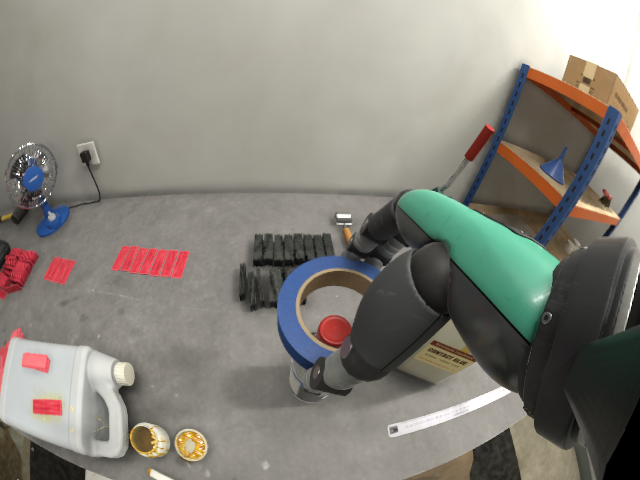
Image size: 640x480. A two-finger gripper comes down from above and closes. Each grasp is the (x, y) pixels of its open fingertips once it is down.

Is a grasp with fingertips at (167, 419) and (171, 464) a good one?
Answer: No

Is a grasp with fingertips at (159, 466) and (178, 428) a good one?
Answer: No

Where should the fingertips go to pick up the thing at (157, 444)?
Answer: [[151, 418], [154, 462]]

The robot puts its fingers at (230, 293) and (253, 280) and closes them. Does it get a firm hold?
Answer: No

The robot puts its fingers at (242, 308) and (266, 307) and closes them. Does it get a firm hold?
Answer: Yes

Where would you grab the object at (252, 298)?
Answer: [[241, 311], [265, 298]]

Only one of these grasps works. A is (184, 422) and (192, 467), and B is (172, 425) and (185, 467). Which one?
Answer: A

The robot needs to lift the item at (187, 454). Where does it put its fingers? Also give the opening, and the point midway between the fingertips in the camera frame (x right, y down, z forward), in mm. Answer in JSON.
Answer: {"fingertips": [[176, 429], [208, 459]], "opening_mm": 74, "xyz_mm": [-213, 340, 283]}

